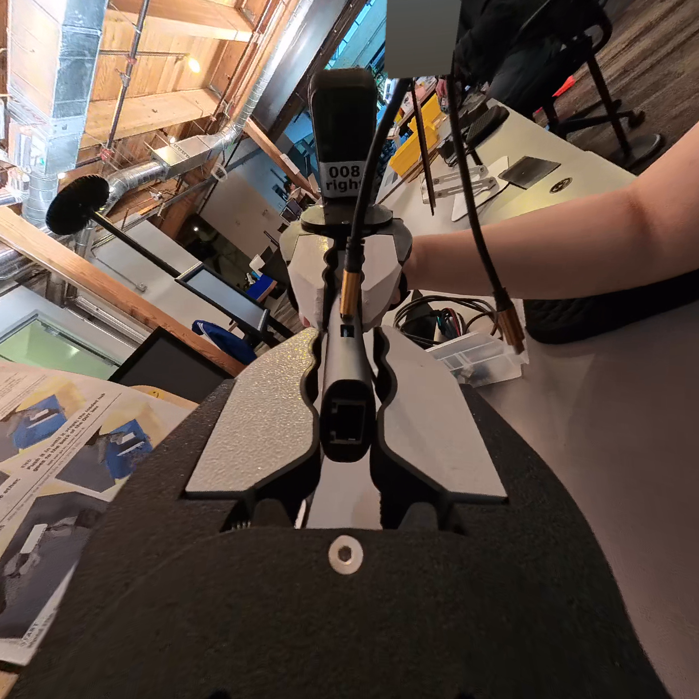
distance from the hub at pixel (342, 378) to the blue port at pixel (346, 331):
0.033 metres
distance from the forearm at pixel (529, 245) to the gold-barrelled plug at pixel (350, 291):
0.249 metres
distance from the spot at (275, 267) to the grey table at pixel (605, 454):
1.427 metres
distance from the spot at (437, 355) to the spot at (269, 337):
0.871 metres
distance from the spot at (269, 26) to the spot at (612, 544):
6.783 metres
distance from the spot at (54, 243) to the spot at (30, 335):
1.669 metres
